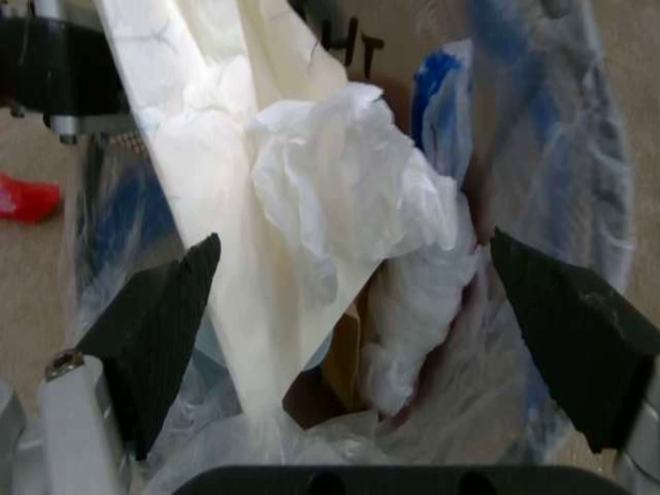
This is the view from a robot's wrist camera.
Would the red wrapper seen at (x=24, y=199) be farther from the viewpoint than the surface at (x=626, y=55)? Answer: no
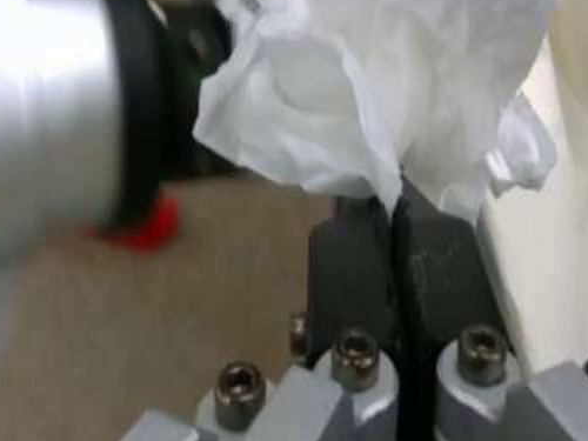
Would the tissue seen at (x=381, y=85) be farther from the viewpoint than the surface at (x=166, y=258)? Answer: no
